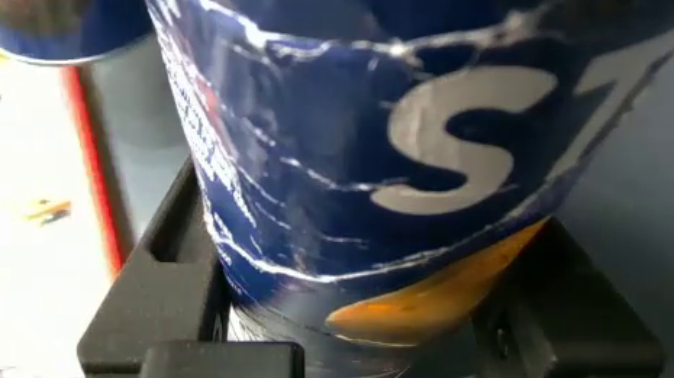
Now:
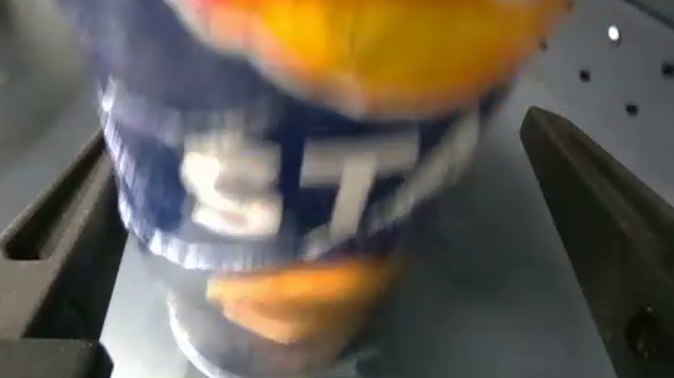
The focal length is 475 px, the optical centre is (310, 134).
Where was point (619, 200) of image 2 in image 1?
on the gripper
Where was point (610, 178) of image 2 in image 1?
on the gripper
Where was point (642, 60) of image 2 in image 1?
out of view
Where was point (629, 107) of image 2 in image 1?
out of view
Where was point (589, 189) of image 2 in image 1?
on the gripper
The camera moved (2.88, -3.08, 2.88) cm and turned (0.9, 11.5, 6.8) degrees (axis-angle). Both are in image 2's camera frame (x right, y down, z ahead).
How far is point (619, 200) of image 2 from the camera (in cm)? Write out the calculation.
Same point in image 1: it moves with the camera, so can't triangulate
Depth ≈ 8.8 cm
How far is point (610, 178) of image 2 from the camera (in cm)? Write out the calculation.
Same point in image 1: it moves with the camera, so can't triangulate
Depth ≈ 9.2 cm
